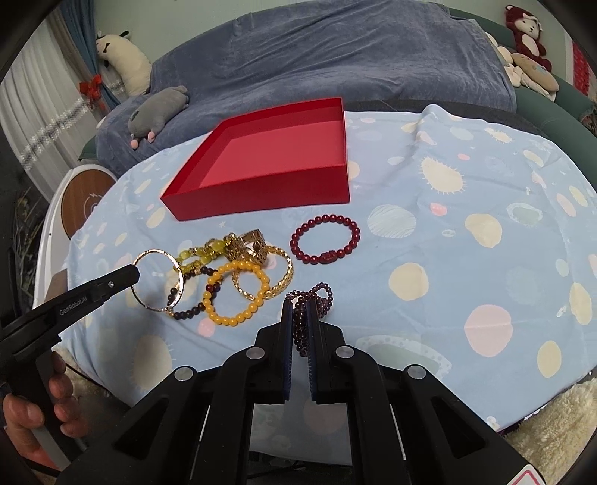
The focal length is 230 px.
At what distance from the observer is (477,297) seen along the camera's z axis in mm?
146

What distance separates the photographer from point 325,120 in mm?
376

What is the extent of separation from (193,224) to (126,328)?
0.536ft

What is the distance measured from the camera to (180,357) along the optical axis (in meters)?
0.177

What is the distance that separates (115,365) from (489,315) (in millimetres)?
378

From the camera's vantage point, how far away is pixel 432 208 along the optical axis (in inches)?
8.19

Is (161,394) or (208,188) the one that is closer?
(161,394)

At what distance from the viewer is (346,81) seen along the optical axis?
724 millimetres

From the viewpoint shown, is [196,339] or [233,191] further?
[233,191]

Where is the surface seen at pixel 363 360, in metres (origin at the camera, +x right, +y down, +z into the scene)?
(0.021, 0.036, 0.068)

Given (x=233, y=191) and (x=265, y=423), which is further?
(x=233, y=191)

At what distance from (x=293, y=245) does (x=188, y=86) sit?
1539 mm

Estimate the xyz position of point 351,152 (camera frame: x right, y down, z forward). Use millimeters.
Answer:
(74, -141, 303)

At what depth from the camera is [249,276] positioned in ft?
0.705

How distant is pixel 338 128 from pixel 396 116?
12.3 centimetres

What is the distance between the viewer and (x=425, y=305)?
0.157 meters

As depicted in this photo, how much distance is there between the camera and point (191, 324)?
0.196 meters

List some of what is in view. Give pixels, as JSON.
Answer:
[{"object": "purple multi-loop bead strand", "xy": [311, 294]}]
